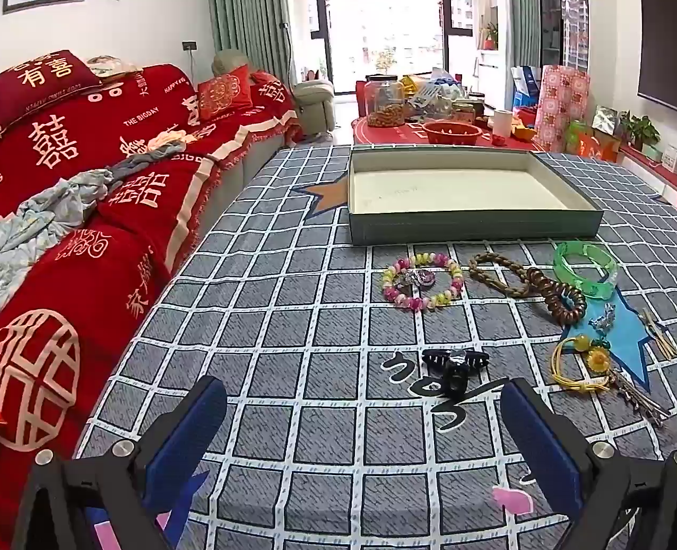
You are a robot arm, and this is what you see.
How much larger is the depth of the round red table at (384, 134) than that of the flower at (600, 359) (mm)? No need to be exact. Reply in plain English.
Answer: Measured from the camera, the round red table at (384, 134) sits behind the flower at (600, 359) by 941 millimeters.
the shallow grey tray at (470, 226) or pixel (230, 335) nearer to camera
Reply in plain English.
Answer: The nearer to the camera, of the shallow grey tray at (470, 226) and pixel (230, 335), is pixel (230, 335).
Tell me the distance from the viewpoint to pixel (220, 353). [mm] No need to be exact. Reply in plain English.
Answer: The distance between the lens and pixel (220, 353) is 233 millimeters.
